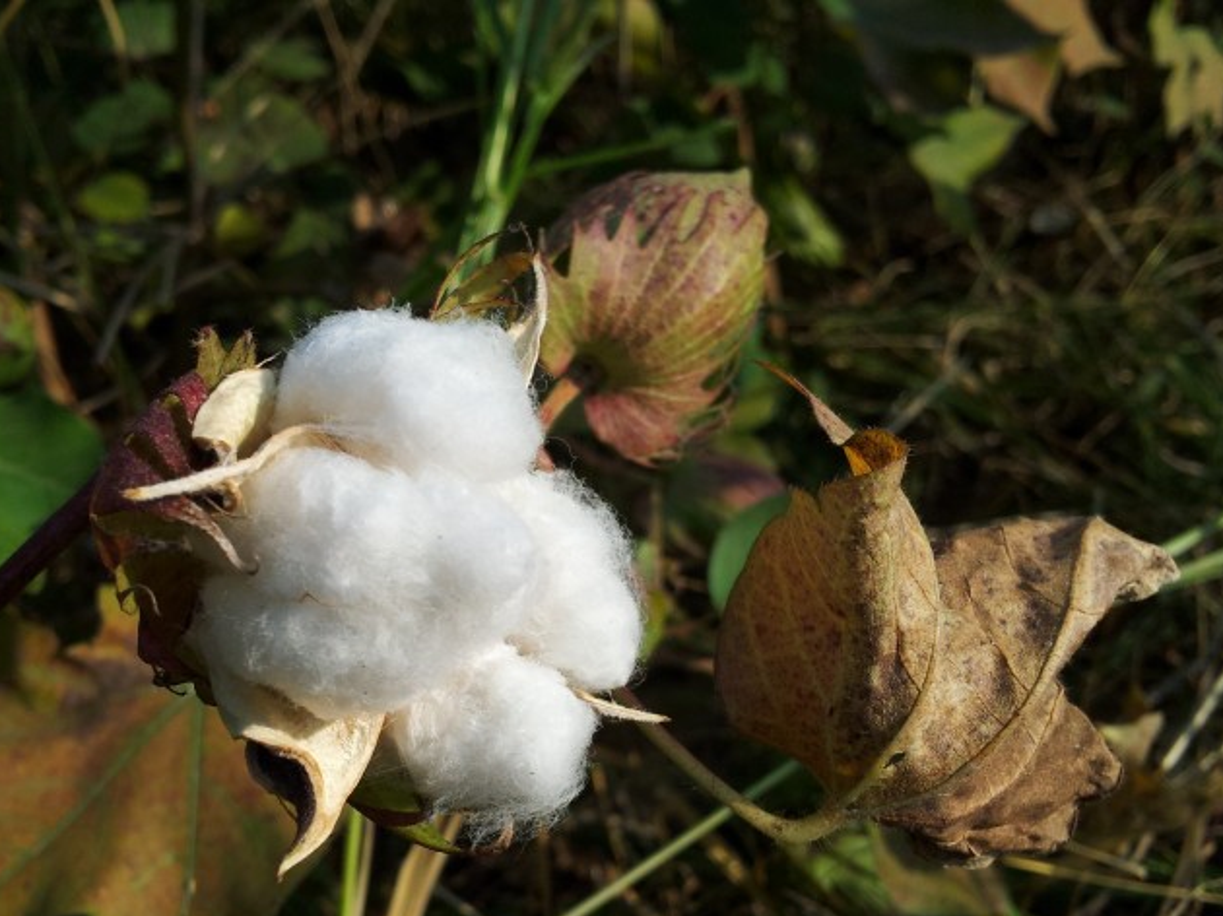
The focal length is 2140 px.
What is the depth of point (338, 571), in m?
0.262
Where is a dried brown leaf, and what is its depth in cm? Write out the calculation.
Pixel: (926, 656)
Edges: (752, 552), (1117, 769)
Apparent span = sqrt((1117 - 752)^2 + (769 - 552)^2) = 425 px
Actual span ≈ 6.1 cm
Depth = focal length * actual span / apparent span = 2140 * 6.1 / 425 = 30.7 cm
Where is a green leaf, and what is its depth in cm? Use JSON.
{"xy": [86, 841], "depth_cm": 36.8}
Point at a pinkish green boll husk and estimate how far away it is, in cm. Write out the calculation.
Pixel: (655, 303)
Edges: (620, 451), (686, 175)
Apparent span = sqrt((686 - 620)^2 + (451 - 175)^2) = 284 px
Actual span ≈ 4.5 cm
Depth = focal length * actual span / apparent span = 2140 * 4.5 / 284 = 33.9 cm
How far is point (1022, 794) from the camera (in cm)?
31.3
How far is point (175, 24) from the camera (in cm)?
51.3
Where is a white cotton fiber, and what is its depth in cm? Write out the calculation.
Pixel: (362, 581)
Edges: (202, 608), (532, 554)
Apparent span = sqrt((532 - 202)^2 + (608 - 554)^2) = 334 px
Actual span ≈ 4.1 cm
Depth = focal length * actual span / apparent span = 2140 * 4.1 / 334 = 26.3 cm
